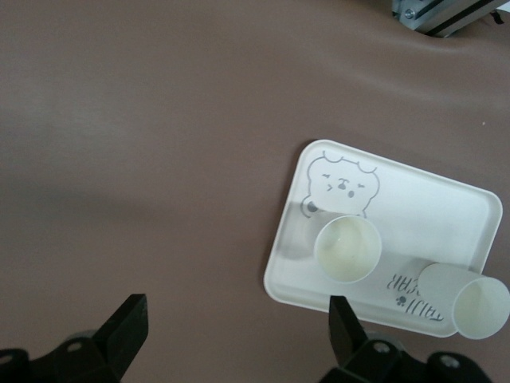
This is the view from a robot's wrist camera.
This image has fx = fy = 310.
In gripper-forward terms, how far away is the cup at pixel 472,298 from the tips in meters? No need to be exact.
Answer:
Around 0.22 metres.
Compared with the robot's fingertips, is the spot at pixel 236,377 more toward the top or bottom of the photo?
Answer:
Bottom.
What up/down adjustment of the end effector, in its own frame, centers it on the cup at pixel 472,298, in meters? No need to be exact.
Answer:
0.09 metres down.
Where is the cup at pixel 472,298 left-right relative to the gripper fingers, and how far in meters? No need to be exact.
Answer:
0.29 metres to the right.
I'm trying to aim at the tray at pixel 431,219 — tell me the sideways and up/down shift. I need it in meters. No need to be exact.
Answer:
0.25 metres to the right / 0.00 metres up.
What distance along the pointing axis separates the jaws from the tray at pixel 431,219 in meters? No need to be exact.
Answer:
Around 0.27 metres.
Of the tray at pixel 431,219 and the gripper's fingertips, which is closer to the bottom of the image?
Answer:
The gripper's fingertips.
